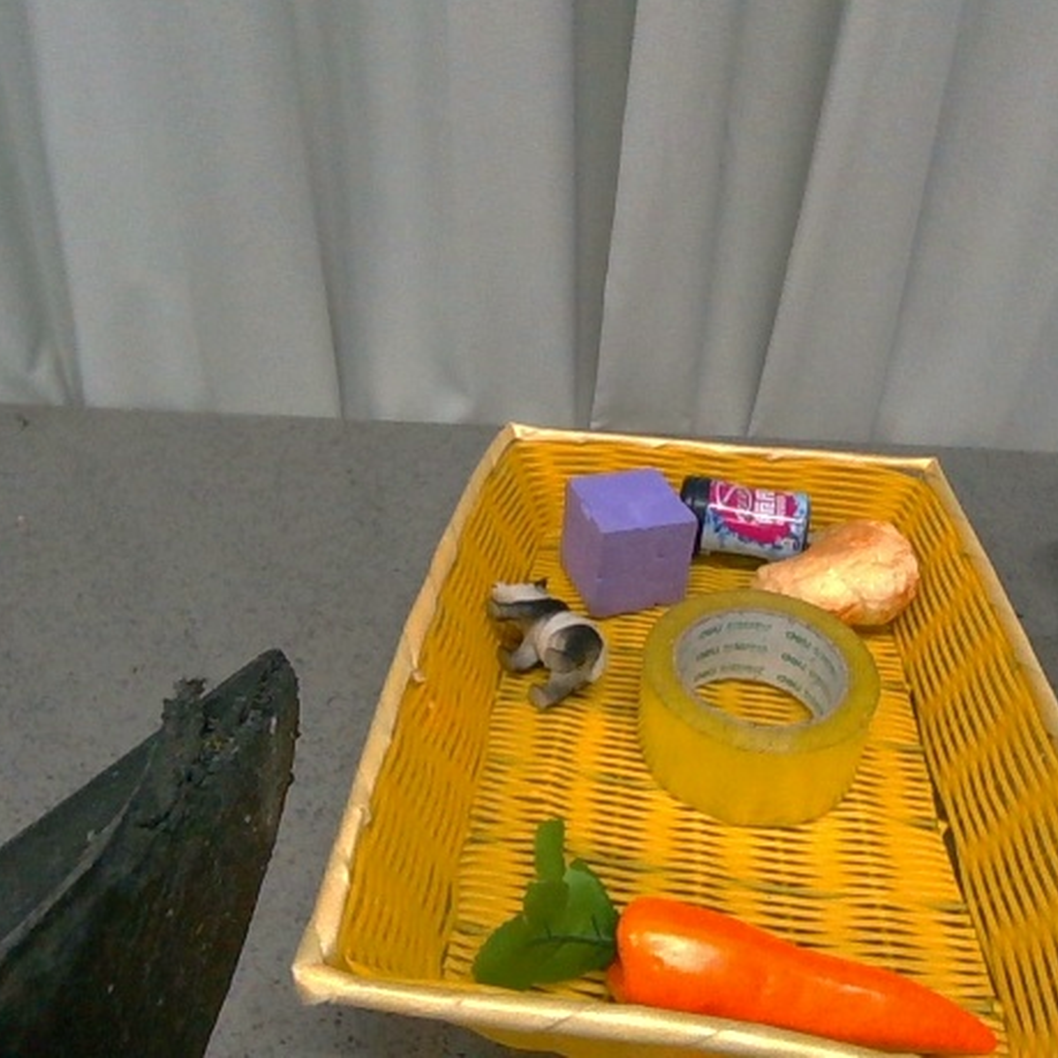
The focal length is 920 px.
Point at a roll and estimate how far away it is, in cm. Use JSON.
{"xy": [757, 775], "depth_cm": 39.1}
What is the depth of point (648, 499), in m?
0.52
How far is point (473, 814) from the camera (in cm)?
40.4
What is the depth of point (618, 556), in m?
0.50
